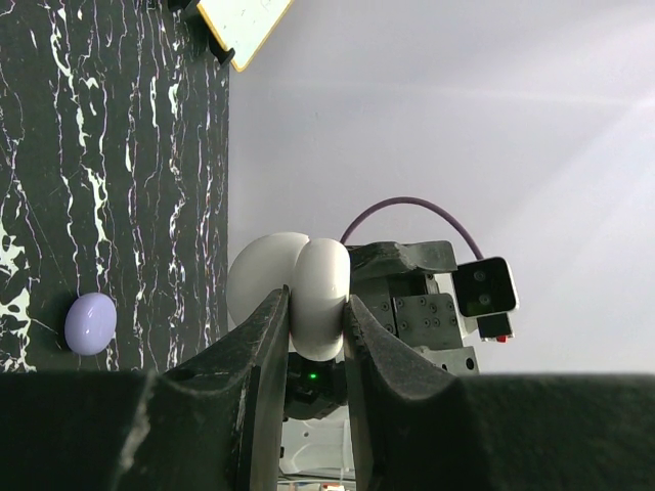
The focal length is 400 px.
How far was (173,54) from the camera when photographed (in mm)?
465

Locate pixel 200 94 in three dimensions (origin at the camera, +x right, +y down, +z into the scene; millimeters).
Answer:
(-168, -216, 560)

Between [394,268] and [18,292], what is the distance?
0.240m

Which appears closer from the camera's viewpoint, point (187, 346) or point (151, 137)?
point (151, 137)

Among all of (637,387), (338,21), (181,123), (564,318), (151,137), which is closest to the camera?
(637,387)

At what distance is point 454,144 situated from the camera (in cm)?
72.4

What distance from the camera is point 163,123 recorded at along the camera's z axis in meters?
0.451

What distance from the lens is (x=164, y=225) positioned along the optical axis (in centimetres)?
46.9

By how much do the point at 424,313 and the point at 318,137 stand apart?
1.743 feet

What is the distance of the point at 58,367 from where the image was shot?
300 mm

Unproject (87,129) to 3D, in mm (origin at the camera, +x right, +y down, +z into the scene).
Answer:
(-186, -95, 317)

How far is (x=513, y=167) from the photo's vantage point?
723 millimetres

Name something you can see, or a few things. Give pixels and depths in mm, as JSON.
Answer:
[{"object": "white charging case", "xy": [308, 281], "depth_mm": 140}]

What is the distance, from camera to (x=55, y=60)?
27.8 centimetres

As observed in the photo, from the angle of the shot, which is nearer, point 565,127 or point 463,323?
point 463,323

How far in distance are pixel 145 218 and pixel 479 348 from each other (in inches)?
25.67

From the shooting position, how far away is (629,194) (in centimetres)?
71.8

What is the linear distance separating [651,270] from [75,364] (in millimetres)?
916
